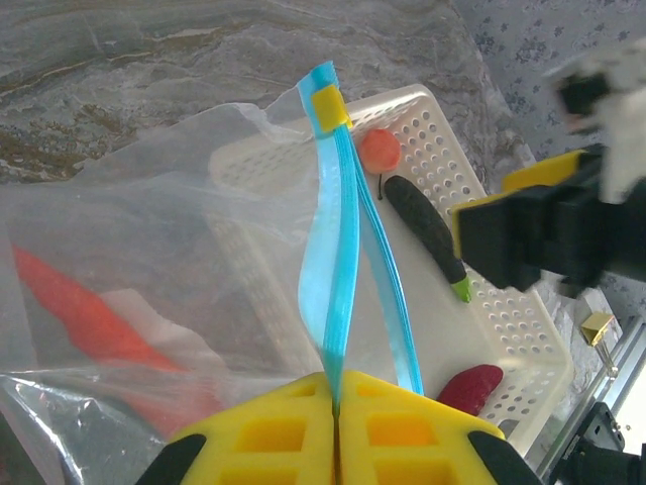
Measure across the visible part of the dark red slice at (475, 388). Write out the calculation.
Real span ≈ 3.8 cm
Opposite edges: (455, 375), (488, 397)
Span in pixels = √((488 - 455)² + (397 - 375)²) = 40 px
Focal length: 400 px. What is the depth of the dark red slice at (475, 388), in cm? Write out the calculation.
Depth = focal length × real span / span in pixels = 400 × 3.8 / 40 = 38.0 cm
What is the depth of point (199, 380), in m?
0.304
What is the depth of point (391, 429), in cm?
7.1
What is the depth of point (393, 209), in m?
0.442
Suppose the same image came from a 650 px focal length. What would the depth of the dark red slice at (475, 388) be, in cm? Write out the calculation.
Depth = focal length × real span / span in pixels = 650 × 3.8 / 40 = 61.8 cm
